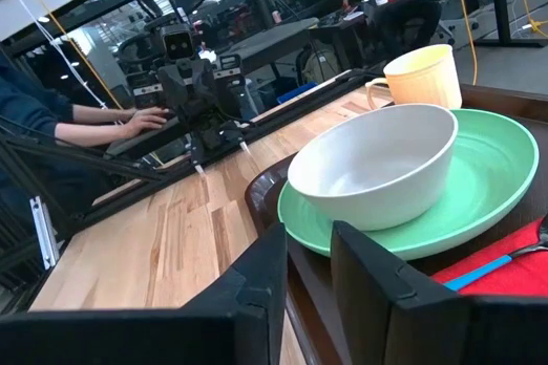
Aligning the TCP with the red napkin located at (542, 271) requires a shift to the right.
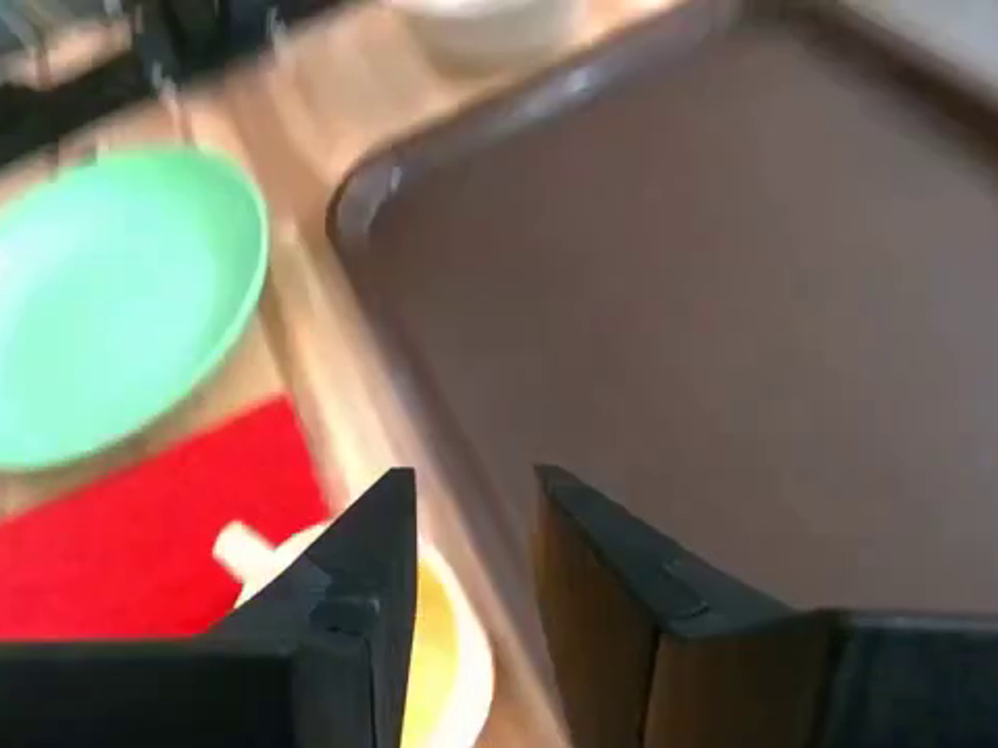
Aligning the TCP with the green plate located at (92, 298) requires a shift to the left.
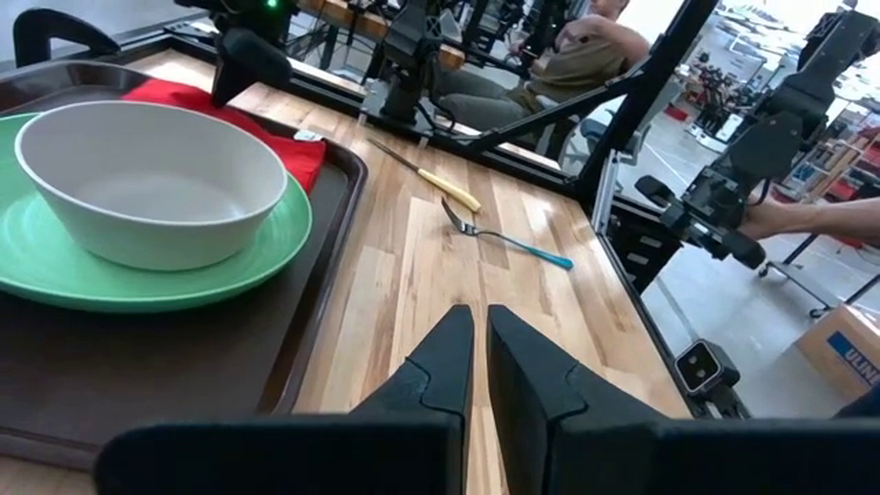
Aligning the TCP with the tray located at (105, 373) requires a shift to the left.
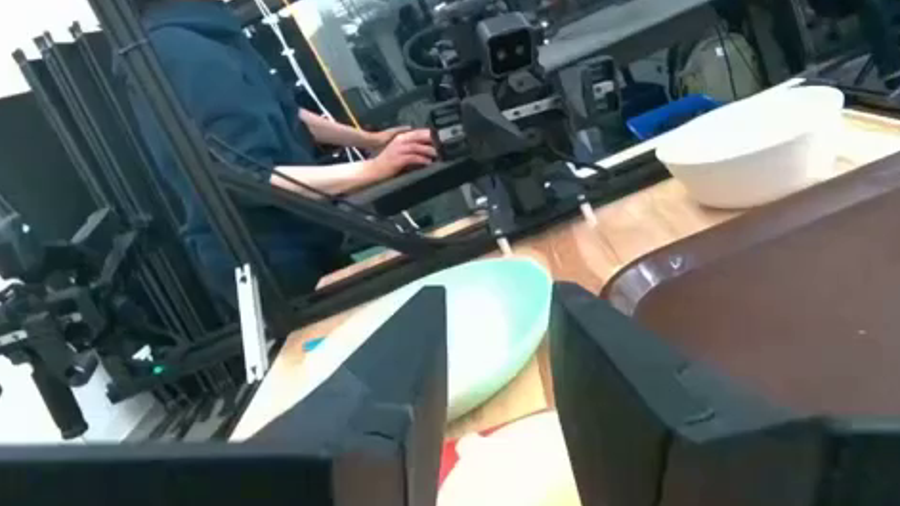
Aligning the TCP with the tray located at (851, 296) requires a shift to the right.
